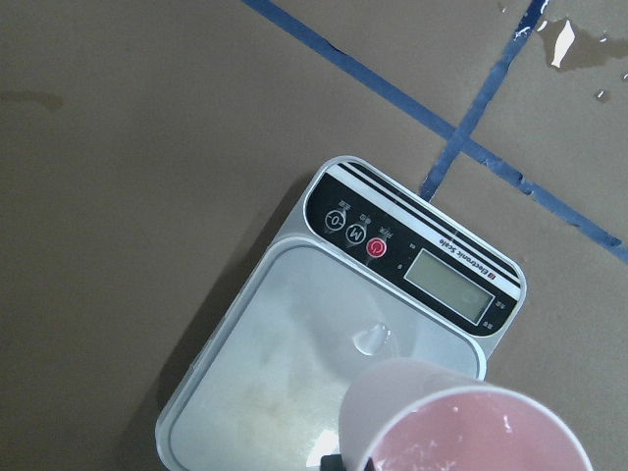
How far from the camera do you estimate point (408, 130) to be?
28.7cm

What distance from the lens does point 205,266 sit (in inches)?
10.98

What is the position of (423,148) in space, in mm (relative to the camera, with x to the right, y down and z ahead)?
(69, -56, 288)

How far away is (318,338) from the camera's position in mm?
256

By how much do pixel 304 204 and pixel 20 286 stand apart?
0.17 meters

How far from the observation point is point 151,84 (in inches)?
10.68

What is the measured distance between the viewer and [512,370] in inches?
11.85

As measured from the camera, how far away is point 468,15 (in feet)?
0.94

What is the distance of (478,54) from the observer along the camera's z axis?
0.949ft

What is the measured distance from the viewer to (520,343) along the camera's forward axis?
30.1cm

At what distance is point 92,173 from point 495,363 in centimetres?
27.9

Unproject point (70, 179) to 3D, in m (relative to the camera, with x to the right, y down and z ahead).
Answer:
(-0.144, -0.035, 0.269)

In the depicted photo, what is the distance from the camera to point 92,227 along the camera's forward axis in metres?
0.27

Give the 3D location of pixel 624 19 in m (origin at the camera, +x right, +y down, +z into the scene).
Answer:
(0.204, -0.144, 0.297)

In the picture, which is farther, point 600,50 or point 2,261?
point 600,50

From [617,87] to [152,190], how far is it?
0.31 metres

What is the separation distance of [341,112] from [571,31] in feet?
0.53

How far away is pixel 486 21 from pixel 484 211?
12.1 cm

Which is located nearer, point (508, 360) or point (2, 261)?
point (2, 261)

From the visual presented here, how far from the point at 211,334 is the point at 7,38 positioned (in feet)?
0.69

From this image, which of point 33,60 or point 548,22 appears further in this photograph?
point 548,22
